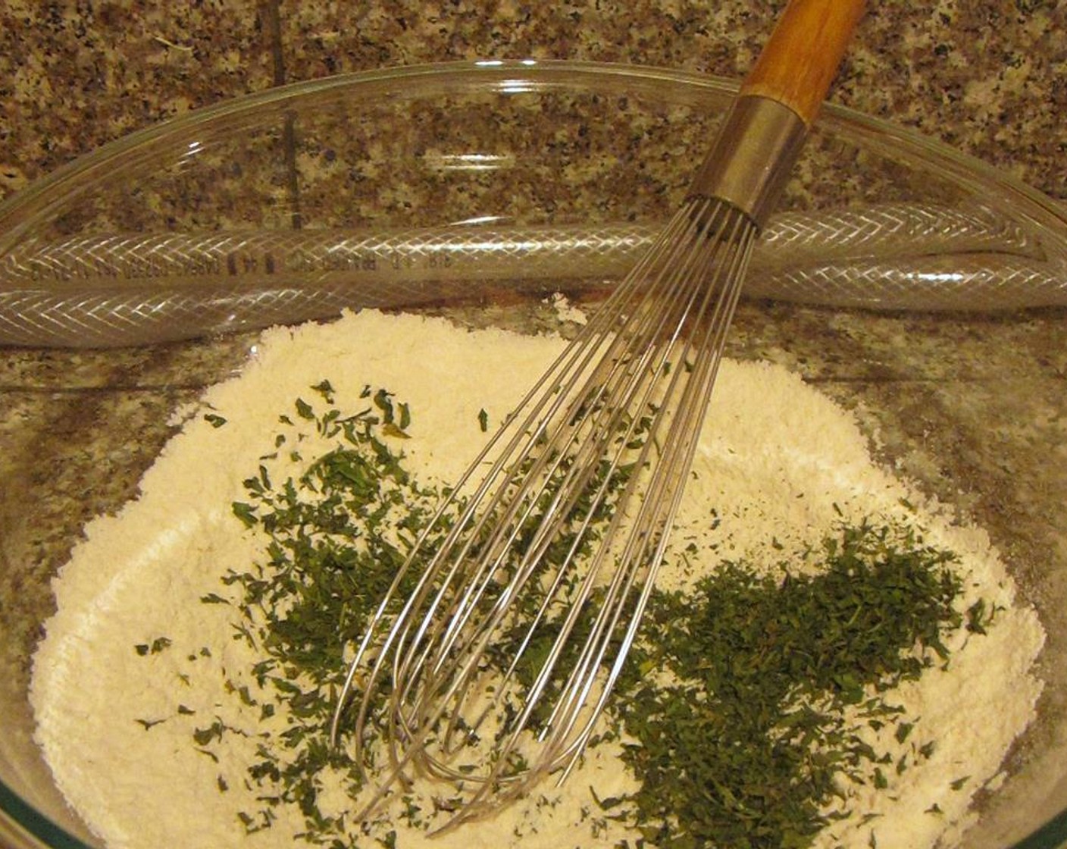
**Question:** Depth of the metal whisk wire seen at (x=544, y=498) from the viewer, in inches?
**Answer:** ~16.4 inches

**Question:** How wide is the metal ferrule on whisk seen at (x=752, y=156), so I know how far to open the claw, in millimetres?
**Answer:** ~18 millimetres

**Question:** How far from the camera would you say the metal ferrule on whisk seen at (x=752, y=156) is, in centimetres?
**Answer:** ~37.6 centimetres

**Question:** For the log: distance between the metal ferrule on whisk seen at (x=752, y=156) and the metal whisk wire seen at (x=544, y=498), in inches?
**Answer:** ~3.9 inches

